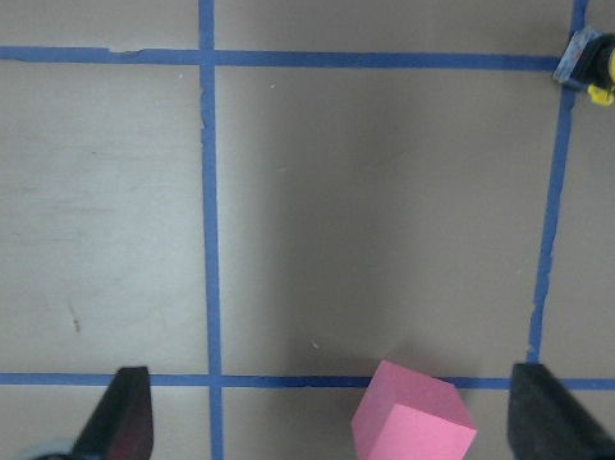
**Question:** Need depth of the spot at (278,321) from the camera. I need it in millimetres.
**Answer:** 441 millimetres

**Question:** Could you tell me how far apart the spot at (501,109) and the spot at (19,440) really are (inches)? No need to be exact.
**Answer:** 17 inches

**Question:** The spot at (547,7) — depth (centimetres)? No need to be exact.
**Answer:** 39 centimetres

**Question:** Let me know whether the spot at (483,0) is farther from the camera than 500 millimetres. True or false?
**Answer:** False

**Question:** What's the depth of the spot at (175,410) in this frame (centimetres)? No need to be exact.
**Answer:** 46 centimetres

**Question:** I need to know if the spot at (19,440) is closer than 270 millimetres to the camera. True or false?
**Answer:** False

